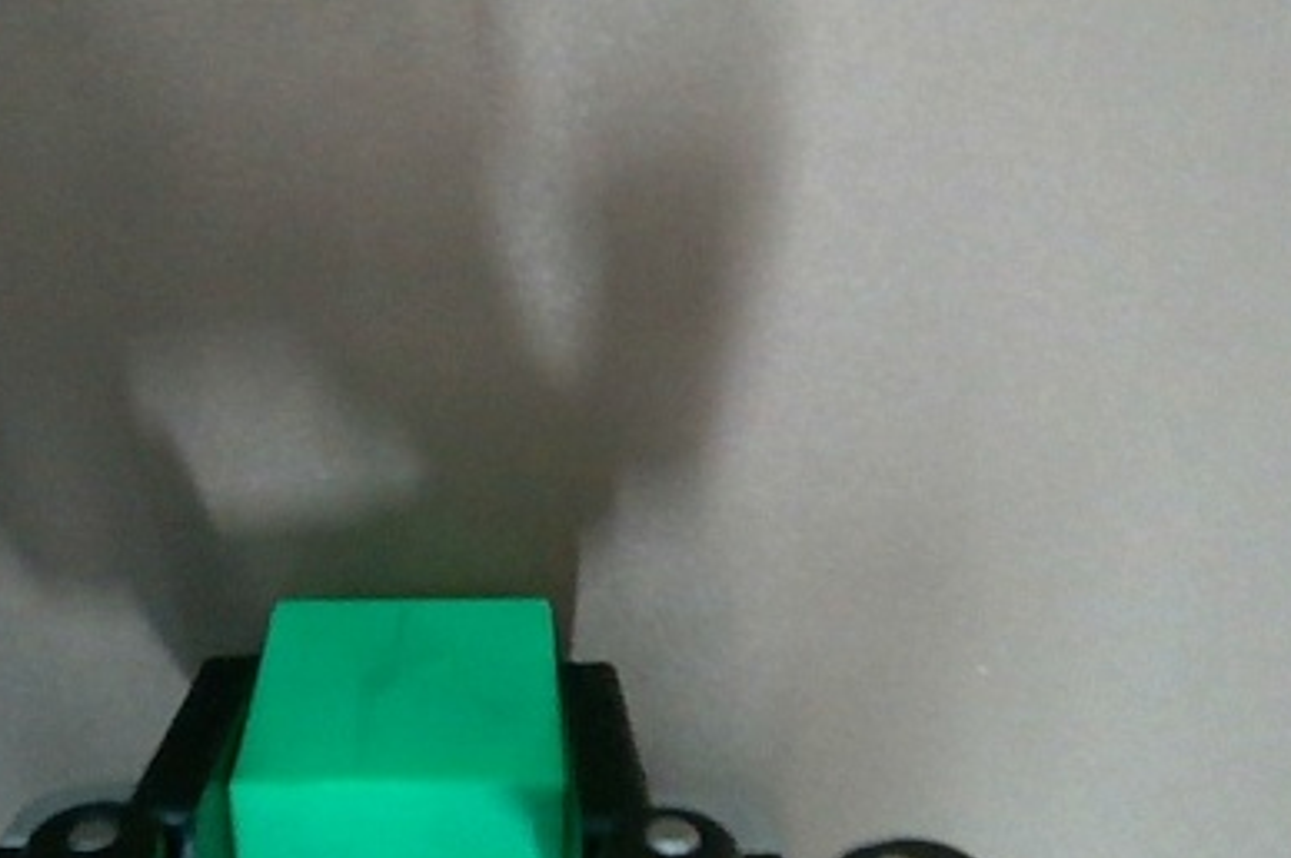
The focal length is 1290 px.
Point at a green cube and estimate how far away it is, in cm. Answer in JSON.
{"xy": [407, 816], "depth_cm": 13.0}
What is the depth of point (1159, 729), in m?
0.170
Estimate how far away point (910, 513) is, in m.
0.155
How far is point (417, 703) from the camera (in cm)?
13.9
